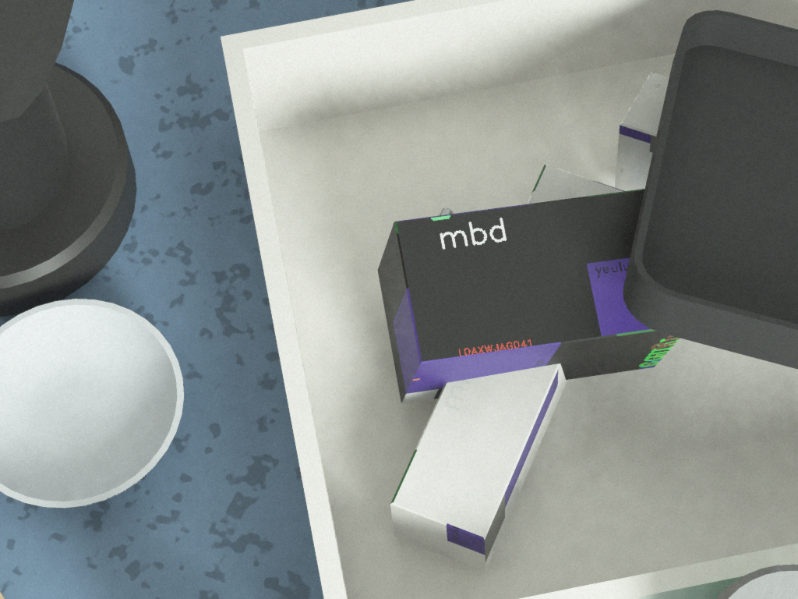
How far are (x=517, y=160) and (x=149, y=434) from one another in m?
0.221

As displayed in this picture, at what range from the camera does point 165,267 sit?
1.020m

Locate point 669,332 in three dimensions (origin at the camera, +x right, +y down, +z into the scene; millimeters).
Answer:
(108, 13, 867)

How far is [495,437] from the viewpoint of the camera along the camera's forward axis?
0.925 metres

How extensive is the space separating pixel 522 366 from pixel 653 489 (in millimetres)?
83

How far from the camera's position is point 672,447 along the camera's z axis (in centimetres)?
96.3

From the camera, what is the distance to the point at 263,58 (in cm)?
99.4

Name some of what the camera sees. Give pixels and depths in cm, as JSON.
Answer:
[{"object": "box", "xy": [514, 293], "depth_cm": 90.8}]

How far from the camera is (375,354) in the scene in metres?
0.990

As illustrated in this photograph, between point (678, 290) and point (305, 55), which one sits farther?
point (305, 55)

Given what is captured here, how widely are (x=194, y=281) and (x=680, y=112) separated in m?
0.240

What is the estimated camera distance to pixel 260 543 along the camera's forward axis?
954 mm

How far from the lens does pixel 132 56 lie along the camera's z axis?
107.5cm

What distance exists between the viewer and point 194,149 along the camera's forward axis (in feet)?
3.441

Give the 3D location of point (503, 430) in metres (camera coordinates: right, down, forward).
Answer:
(0.045, 0.056, 0.926)

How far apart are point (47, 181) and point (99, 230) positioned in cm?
3.3

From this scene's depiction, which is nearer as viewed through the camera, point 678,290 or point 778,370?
point 678,290
